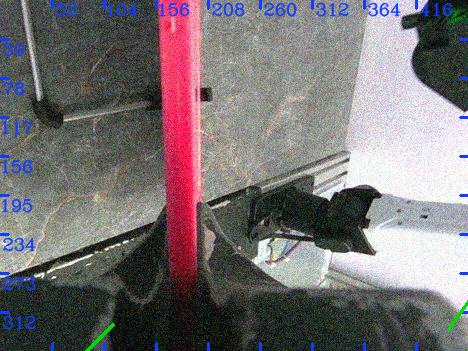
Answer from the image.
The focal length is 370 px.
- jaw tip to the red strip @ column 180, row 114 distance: 0.086 m.
